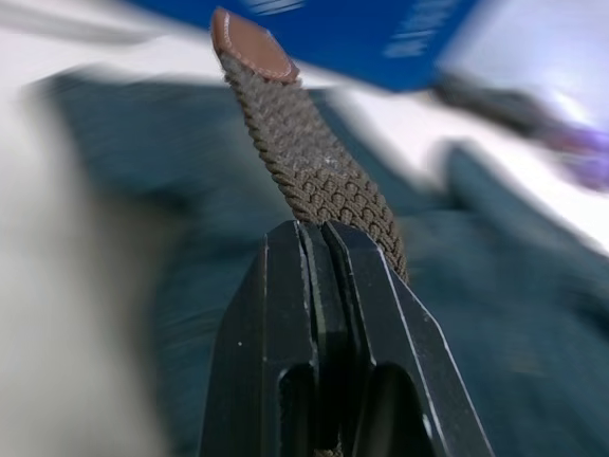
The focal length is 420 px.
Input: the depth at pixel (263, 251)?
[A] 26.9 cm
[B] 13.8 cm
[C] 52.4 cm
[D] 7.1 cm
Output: D
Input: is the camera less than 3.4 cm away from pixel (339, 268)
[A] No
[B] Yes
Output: A
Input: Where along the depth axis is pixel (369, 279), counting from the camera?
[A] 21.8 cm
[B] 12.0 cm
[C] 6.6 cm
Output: C
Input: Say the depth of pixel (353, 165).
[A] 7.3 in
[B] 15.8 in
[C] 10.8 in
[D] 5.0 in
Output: D
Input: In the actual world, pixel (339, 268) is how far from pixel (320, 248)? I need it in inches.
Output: 0.3 in
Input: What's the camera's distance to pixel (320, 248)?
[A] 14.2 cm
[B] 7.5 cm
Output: B
